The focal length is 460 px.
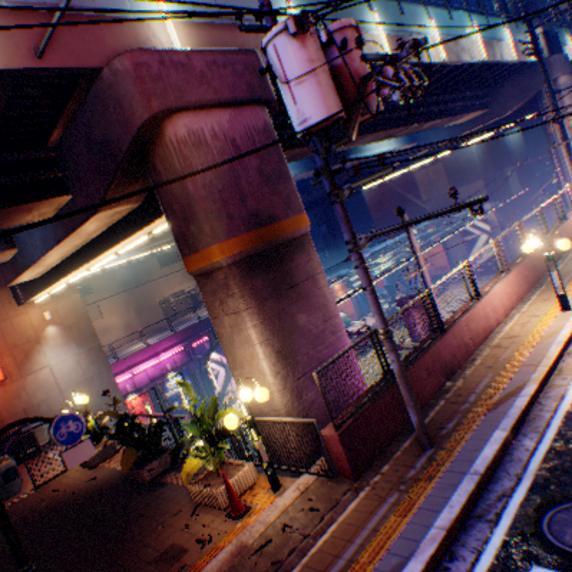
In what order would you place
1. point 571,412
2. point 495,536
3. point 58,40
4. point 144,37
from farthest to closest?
point 144,37, point 571,412, point 58,40, point 495,536

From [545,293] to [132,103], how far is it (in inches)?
545

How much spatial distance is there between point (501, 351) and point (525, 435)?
3.90 meters

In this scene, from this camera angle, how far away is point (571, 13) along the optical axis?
1679 inches

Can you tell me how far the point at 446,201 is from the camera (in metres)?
49.1

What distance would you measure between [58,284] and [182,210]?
11.4 metres

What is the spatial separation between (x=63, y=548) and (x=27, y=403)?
1430 centimetres

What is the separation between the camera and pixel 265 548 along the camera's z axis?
7.31m

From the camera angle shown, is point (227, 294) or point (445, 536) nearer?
point (445, 536)

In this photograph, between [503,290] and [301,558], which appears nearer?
[301,558]

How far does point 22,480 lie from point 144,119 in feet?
40.3

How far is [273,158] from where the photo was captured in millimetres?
11232

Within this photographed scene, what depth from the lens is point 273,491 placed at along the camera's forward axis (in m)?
8.85

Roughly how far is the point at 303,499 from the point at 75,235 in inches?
373

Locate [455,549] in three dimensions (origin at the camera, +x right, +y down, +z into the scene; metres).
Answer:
(2.30, 3.69, 6.67)

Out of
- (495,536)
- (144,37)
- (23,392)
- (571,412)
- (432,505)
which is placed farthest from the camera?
(23,392)

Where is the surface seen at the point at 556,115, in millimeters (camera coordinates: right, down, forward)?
(10595, -6769, 20218)

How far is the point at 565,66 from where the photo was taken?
3390cm

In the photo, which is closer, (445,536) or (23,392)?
(445,536)

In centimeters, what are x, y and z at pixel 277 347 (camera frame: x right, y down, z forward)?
(-25, 138, 1017)

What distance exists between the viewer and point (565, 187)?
72.6 feet

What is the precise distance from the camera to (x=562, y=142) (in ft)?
66.0

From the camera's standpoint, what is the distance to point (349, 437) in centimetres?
873
